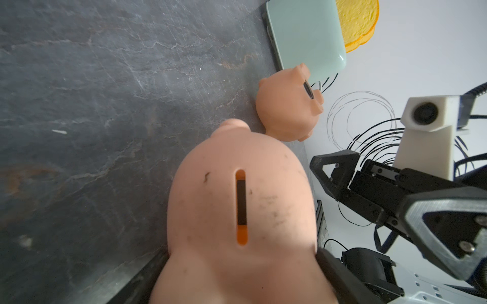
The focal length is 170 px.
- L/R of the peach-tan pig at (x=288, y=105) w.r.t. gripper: Right.
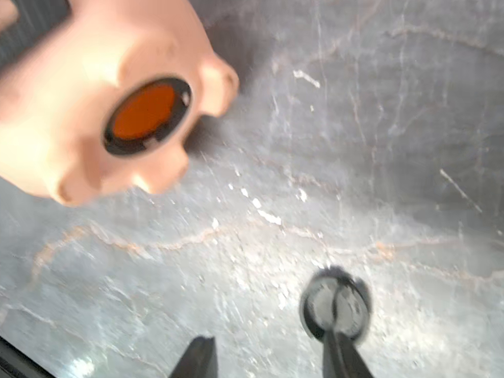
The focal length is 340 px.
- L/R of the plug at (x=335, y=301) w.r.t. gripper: Right.
